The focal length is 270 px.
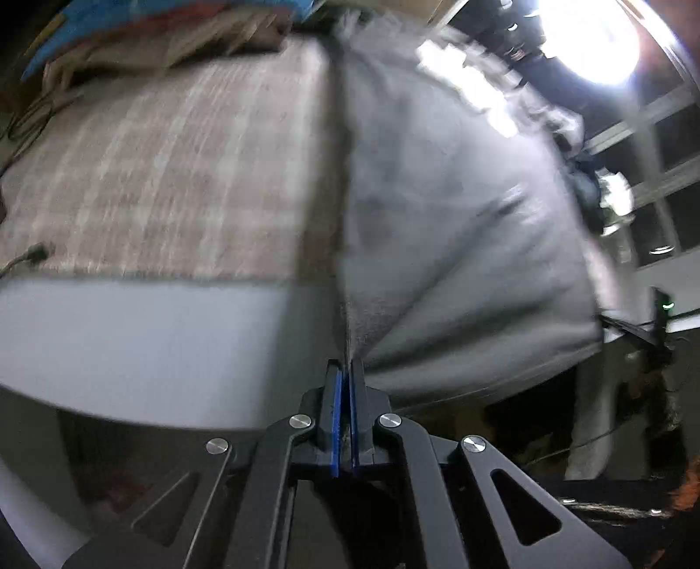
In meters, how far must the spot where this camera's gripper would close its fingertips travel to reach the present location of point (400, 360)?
0.044

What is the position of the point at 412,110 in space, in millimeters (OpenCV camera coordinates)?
(69, -193, 228)

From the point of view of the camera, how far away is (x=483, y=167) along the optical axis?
24.7 cm

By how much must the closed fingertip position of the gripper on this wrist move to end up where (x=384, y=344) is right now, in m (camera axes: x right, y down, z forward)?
(0.022, -0.005, 0.028)

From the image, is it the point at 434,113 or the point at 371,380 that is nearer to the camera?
the point at 371,380

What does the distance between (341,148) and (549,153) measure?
18.47 inches

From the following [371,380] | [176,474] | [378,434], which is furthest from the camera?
[371,380]

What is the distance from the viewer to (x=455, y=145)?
238 mm

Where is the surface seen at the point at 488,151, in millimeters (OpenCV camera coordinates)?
(175, -178, 264)

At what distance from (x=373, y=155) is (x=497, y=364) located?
0.640ft

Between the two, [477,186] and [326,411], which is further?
[477,186]

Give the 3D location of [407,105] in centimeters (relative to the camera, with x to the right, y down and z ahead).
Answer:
(6.3, -20.1, 22.8)

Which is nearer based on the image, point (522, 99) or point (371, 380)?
point (371, 380)

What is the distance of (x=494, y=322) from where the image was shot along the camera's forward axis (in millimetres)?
199

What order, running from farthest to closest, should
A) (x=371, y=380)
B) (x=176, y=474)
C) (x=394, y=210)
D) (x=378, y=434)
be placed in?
(x=394, y=210), (x=371, y=380), (x=378, y=434), (x=176, y=474)

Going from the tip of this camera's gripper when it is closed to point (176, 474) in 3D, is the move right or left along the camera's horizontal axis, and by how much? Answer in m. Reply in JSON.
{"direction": "left", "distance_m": 0.048}

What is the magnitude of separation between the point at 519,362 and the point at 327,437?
0.634 feet

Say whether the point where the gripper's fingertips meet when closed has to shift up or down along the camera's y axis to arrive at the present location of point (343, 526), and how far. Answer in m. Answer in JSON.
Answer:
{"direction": "down", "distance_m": 0.112}

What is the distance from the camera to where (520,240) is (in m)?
0.234

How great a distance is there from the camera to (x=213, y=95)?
16.0 centimetres

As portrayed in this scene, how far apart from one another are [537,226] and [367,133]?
0.226m

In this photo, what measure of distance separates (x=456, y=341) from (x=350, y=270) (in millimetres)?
93

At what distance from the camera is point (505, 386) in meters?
0.182

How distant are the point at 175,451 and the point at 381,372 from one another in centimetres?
12.9

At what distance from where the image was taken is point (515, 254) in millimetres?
224

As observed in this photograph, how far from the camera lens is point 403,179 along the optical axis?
201 millimetres

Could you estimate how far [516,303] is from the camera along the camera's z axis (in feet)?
0.689
